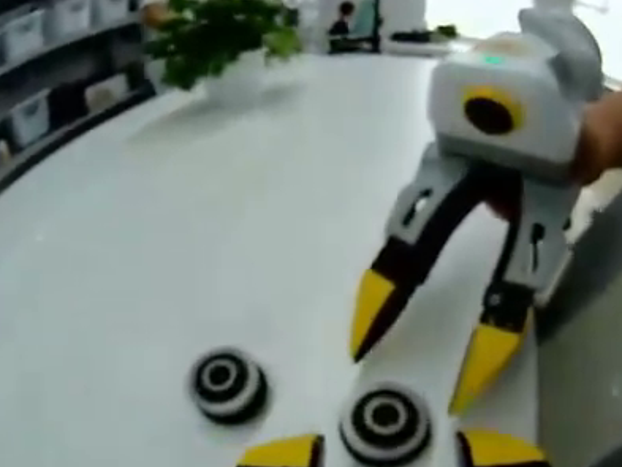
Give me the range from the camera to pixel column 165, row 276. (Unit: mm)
approx. 265 millimeters
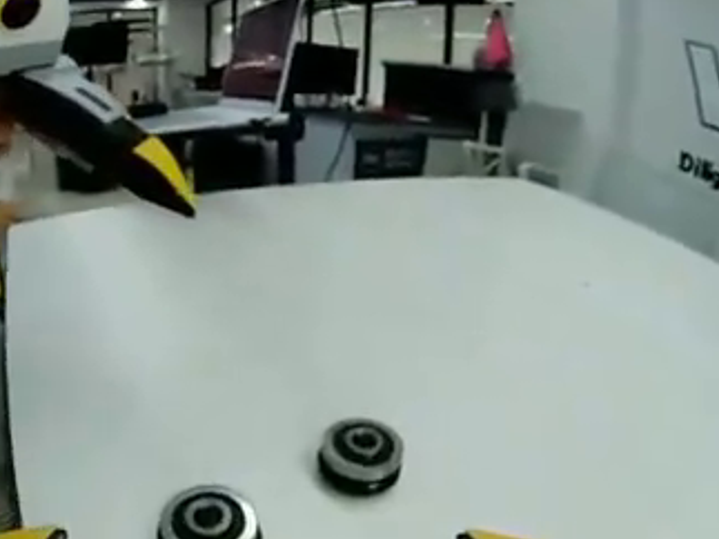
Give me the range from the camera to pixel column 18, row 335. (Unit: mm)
approx. 281 millimeters
